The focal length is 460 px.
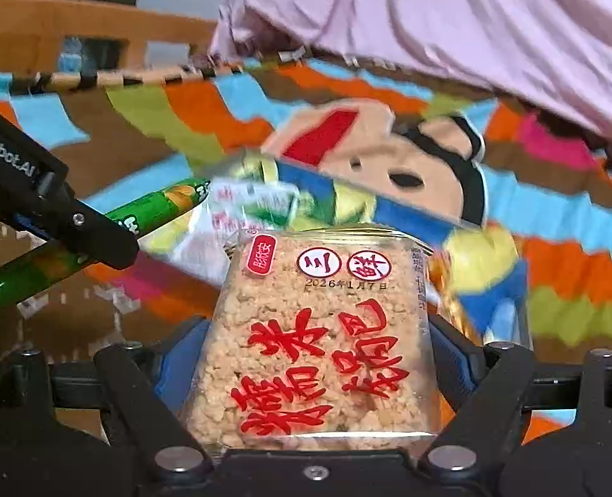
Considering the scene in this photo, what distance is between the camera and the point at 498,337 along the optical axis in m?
0.383

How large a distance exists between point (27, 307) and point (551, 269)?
1.675 ft

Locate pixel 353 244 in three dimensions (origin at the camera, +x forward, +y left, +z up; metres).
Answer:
(0.159, -0.016, 0.001)

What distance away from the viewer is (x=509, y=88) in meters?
0.667

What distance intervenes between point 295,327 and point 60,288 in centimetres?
24.3

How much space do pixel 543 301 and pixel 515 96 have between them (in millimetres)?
381

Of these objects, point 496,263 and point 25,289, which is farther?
point 496,263

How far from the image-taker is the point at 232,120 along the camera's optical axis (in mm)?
615

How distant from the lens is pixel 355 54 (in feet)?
2.704

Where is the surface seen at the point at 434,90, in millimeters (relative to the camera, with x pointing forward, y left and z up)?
(695, -205, 250)

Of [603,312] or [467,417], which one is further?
[603,312]

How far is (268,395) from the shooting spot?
0.110 m

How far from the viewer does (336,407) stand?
107 millimetres

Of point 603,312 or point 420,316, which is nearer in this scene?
point 420,316

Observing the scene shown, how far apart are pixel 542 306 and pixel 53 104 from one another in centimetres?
55.9

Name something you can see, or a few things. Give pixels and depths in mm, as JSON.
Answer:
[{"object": "green sausage stick", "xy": [158, 209], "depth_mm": 206}]

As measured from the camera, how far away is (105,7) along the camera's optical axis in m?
0.598

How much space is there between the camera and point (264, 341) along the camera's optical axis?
12.6 cm
